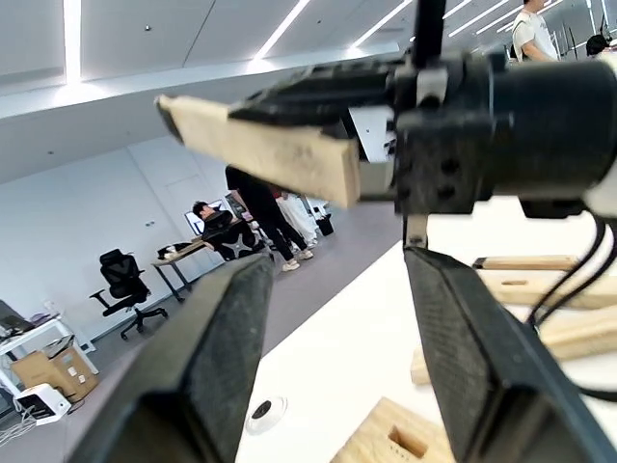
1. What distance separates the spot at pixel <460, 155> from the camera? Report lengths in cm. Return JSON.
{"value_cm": 10.1}
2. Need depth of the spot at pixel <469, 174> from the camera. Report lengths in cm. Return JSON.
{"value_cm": 10.5}
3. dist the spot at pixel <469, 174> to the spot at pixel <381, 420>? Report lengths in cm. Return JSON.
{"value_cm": 23.4}
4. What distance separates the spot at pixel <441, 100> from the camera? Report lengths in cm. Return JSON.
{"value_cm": 9.9}
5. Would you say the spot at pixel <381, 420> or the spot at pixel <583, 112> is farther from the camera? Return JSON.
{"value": "spot at pixel <381, 420>"}
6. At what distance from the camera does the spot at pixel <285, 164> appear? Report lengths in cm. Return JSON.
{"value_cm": 11.5}
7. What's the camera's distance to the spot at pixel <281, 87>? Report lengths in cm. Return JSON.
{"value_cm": 10.9}
